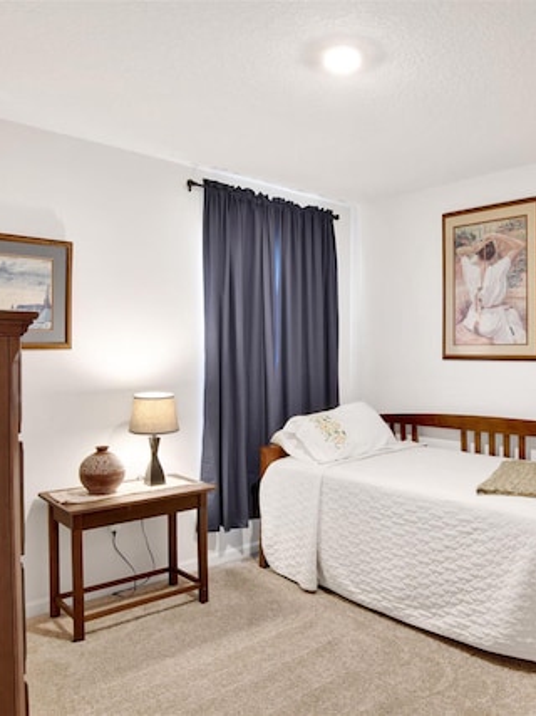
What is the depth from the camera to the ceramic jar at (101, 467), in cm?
280.5
